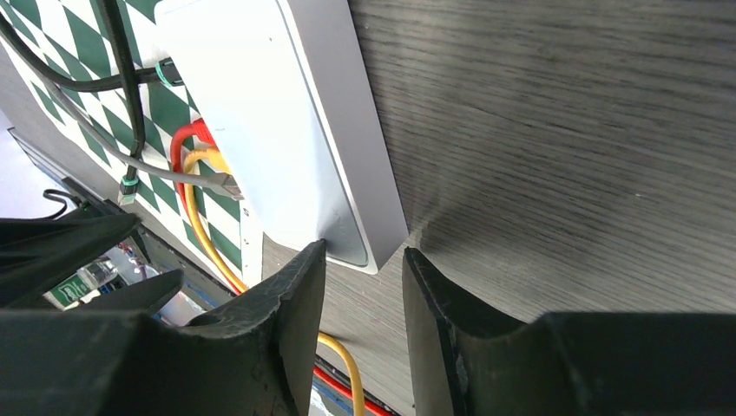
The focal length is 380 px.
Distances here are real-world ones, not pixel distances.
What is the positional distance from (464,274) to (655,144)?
0.079 m

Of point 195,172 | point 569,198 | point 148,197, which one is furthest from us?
point 148,197

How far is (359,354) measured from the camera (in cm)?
25.9

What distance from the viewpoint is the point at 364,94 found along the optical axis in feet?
0.380

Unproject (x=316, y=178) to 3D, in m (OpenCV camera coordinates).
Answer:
(-0.018, -0.010, 0.127)

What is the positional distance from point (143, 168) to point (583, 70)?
0.275 m

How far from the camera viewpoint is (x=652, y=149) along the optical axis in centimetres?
8.1

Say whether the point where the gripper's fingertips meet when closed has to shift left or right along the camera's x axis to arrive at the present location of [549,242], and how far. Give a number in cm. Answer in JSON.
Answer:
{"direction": "right", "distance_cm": 5.7}

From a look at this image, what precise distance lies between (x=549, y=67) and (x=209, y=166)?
0.627 ft

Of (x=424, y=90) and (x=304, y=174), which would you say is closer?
(x=424, y=90)

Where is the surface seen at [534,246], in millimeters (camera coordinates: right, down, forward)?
(51, 12, 117)

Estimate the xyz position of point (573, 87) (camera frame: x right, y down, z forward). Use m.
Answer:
(0.046, -0.027, 0.084)

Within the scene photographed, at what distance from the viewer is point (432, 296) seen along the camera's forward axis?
0.091 meters

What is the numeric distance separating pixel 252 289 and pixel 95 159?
15.80 inches

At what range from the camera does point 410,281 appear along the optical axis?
0.390 feet

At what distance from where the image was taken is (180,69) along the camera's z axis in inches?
5.30

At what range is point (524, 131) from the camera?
0.097 meters

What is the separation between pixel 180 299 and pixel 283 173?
0.527 meters

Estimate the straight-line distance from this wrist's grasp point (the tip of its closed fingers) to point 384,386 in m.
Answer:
0.159

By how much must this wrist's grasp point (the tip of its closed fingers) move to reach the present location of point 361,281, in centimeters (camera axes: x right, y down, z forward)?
(-0.1, 2.1, 4.7)

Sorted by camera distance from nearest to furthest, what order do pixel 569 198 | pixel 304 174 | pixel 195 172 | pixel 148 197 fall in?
pixel 569 198 → pixel 304 174 → pixel 195 172 → pixel 148 197

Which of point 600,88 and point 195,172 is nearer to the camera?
point 600,88

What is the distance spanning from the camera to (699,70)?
69 millimetres

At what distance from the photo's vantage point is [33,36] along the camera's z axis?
280 millimetres

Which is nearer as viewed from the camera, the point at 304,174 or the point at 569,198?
the point at 569,198

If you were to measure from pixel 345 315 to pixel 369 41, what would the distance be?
0.173 m

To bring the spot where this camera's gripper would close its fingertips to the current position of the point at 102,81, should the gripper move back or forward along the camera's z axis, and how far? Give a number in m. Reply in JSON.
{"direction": "forward", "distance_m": 0.061}
